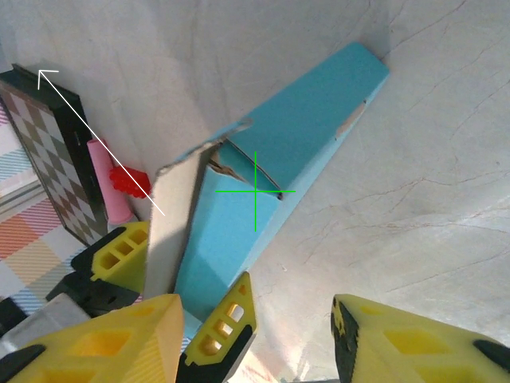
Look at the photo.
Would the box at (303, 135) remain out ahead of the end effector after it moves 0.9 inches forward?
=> Yes
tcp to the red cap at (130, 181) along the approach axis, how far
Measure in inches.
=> About 13 inches
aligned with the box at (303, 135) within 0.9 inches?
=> No
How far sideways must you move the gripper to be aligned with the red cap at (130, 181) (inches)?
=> 7 inches to the left
